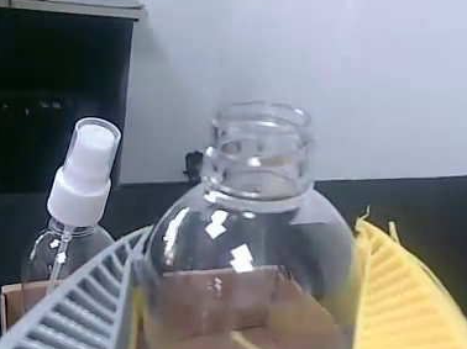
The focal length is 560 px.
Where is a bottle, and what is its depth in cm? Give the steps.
Position in the image: (250, 270)
Endpoints: (136, 272), (360, 272)
Apparent size = 360 - 136 = 224 px
Real size ~ 4.4 cm
Distance from the camera = focal length * real size / apparent size = 560 * 4.4 / 224 = 11.0 cm
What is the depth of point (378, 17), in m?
1.039
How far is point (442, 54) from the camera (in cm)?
89.8
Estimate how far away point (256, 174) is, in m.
0.106
